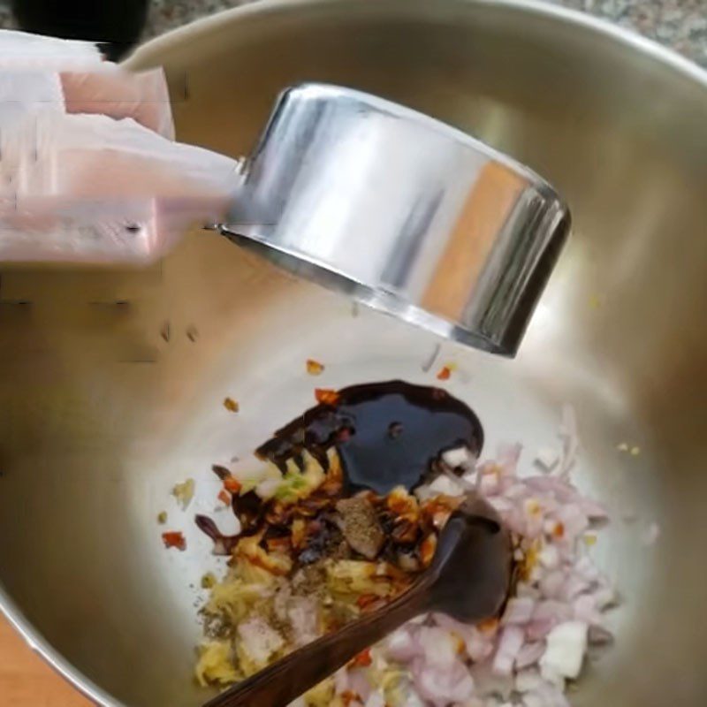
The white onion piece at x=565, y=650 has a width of 0.9 centimeters.
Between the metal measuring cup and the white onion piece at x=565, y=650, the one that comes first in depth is the metal measuring cup.
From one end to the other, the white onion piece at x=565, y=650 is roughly 1.5 centimeters.
